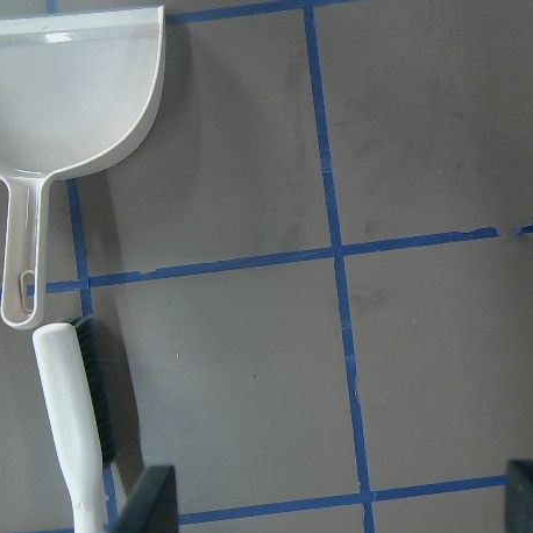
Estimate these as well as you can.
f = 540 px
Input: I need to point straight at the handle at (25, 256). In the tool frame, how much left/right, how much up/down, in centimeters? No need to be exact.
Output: 25 to the left, 5 up
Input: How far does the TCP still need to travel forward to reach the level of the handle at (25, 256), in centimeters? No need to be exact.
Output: 31
